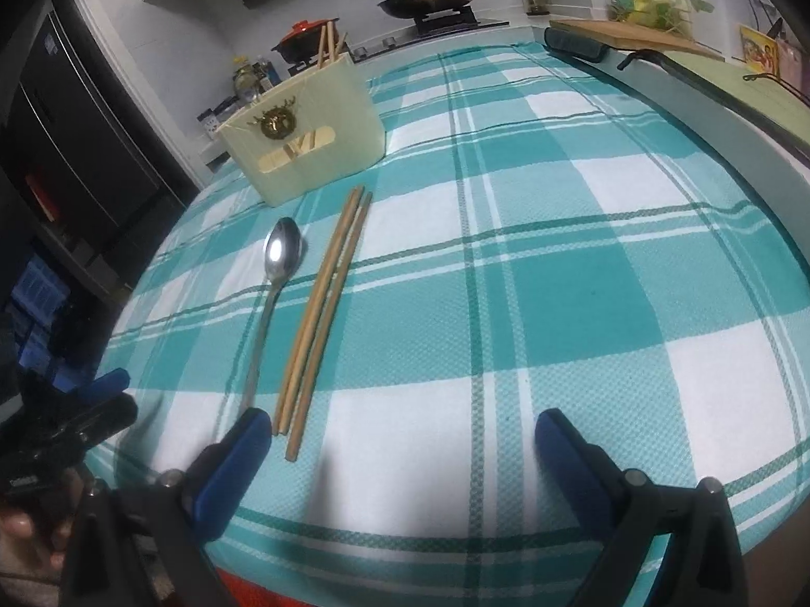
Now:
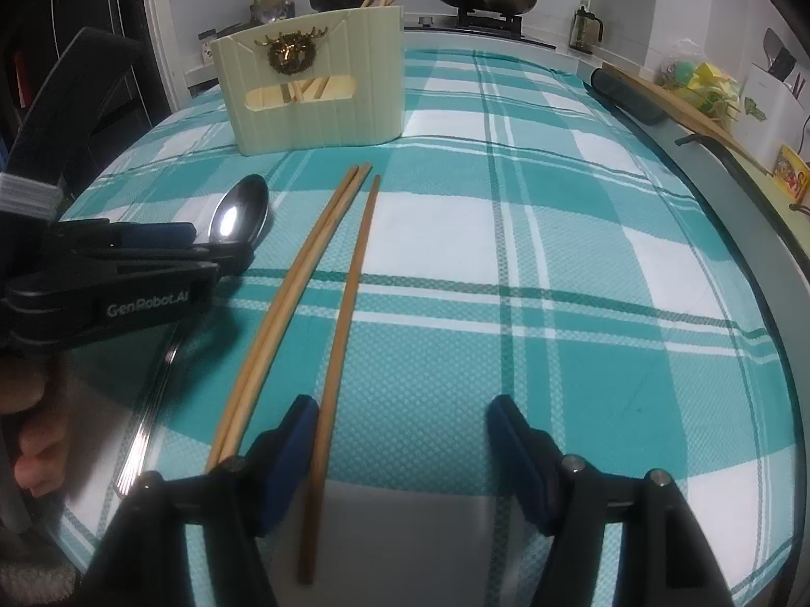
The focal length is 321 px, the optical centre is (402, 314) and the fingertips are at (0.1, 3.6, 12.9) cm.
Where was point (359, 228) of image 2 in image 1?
[359, 232]
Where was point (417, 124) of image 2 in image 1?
[397, 141]
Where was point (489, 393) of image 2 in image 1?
[459, 307]
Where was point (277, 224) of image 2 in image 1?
[307, 246]
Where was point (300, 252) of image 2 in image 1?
[324, 260]
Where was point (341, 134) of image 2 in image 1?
[338, 169]
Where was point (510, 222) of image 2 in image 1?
[470, 190]
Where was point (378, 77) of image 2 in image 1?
[349, 119]
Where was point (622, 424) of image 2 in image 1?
[576, 307]
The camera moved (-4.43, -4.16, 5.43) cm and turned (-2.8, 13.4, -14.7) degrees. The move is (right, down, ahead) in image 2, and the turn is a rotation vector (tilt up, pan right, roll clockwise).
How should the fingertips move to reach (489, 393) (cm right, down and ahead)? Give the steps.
Same point in image 1: (459, 307)
Lens distortion: small
Without the rotation = (459, 307) rotated by (2.8, -13.4, 14.7) degrees = (386, 297)
Shift in x = 386 - 489 = -103 px
Pixels from centre = 386 - 402 = -16 px
Depth = (focal length * move right - pixels from centre * move ahead) / shift = (321 * (-4.43) - (-16) * 5.43) / (-103) = (-1422.03 - (-86.88)) / (-103) = -1335.15 / (-103) = 13.0 cm
Right of the camera ~ 3.7 cm
Down from the camera ~ 3.3 cm
From the fingertips = (right, down, depth) - fingertips = (3.7, 3.3, 13.0) - (0.1, 3.6, 12.9) = (3.6, -0.3, 0.1) cm
If I closed now, would that point be between the fingertips? maybe
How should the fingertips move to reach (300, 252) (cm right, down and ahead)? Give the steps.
Same point in image 1: (324, 260)
Lens distortion: small
Without the rotation = (324, 260) rotated by (2.8, -13.4, 14.7) degrees = (258, 208)
Shift in y = 208 - 252 = -44 px
Pixels from centre = 208 - 314 = -106 px
Depth = (focal length * move down - pixels from centre * move ahead) / shift = (321 * (-4.16) - (-106) * 5.43) / (-44) = (-1335.36 - (-575.58)) / (-44) = -759.78 / (-44) = 17.3 cm
Right of the camera ~ -5.8 cm
Down from the camera ~ -3.5 cm
From the fingertips = (right, down, depth) - fingertips = (-5.8, -3.5, 17.3) - (0.1, 3.6, 12.9) = (-5.9, -7.1, 4.4) cm
If I closed now, would that point be between the fingertips? no
